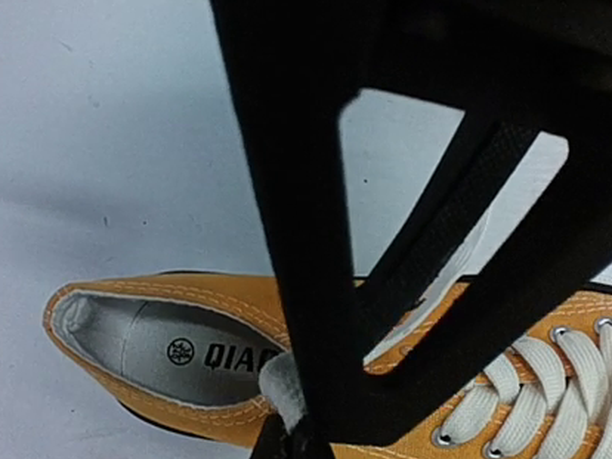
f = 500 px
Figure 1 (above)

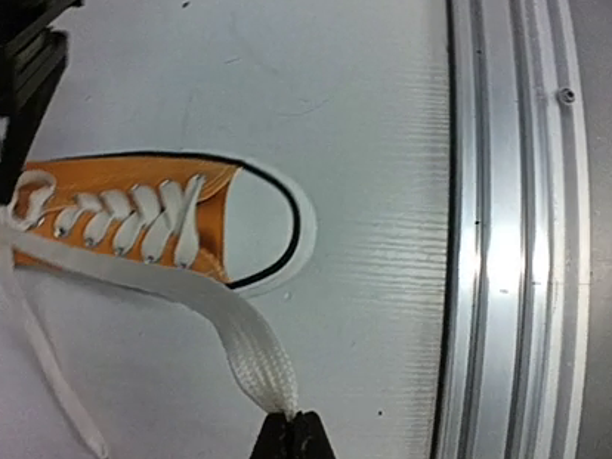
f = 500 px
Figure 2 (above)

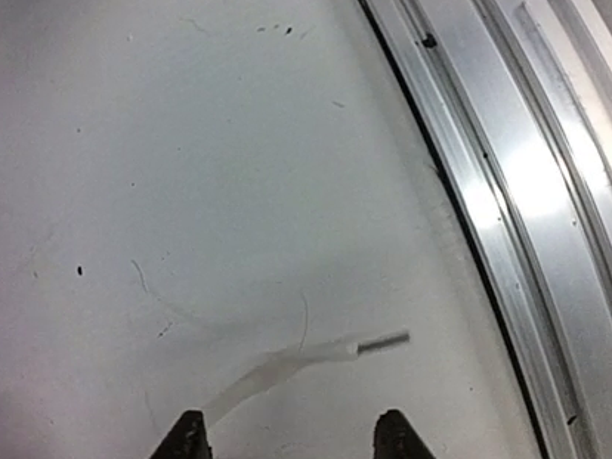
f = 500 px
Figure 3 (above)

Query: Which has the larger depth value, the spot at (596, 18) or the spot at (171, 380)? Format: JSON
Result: {"value": "spot at (171, 380)"}
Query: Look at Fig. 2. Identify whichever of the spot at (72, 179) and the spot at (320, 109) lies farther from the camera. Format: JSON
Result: {"value": "spot at (320, 109)"}
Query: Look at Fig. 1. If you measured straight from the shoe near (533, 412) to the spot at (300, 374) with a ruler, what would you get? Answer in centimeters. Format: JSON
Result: {"value_cm": 9.4}
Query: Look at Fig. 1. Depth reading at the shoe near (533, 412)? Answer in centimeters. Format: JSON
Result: {"value_cm": 13.1}
